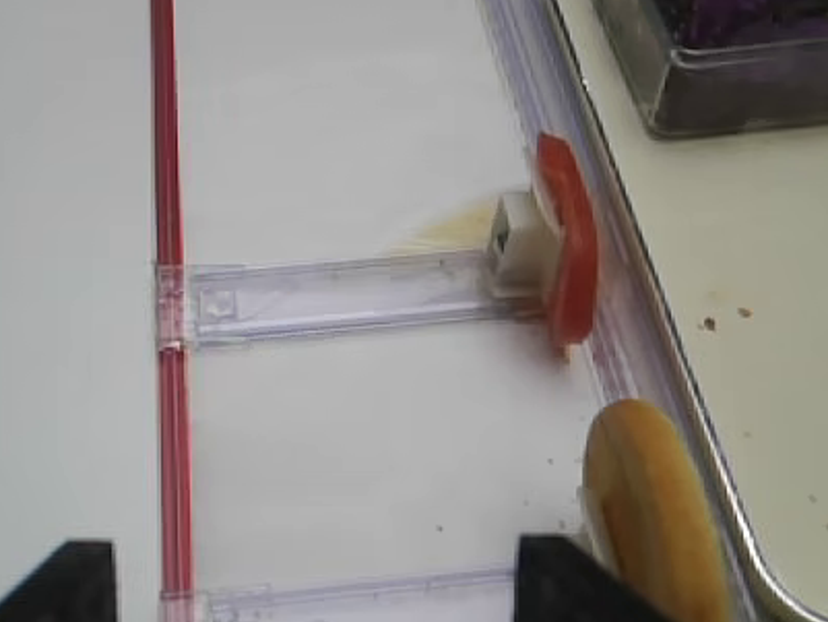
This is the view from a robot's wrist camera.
lateral correction for the tray at [804, 527]: right
